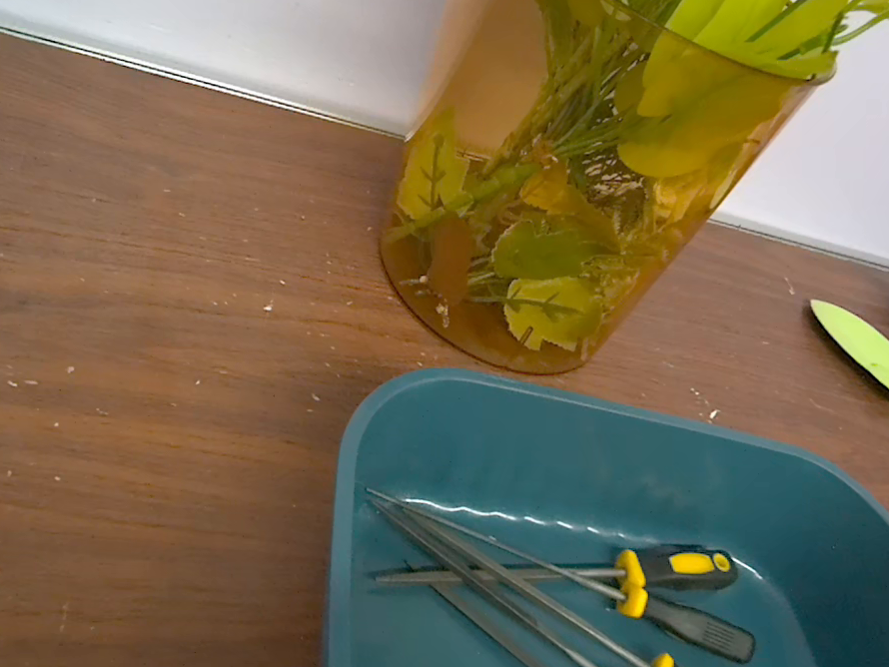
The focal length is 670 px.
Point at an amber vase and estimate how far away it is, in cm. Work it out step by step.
Position in the image: (588, 135)
Edge pixels: (454, 344), (636, 13)
Size in the image = sqrt((636 - 454)^2 + (344 - 13)^2) = 378 px
Physical size ≈ 16.1 cm
Distance from the camera = focal length * physical size / size in the image = 670 * 16.1 / 378 = 28.5 cm
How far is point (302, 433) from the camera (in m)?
0.29
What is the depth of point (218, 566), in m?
0.24
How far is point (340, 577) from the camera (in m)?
0.18
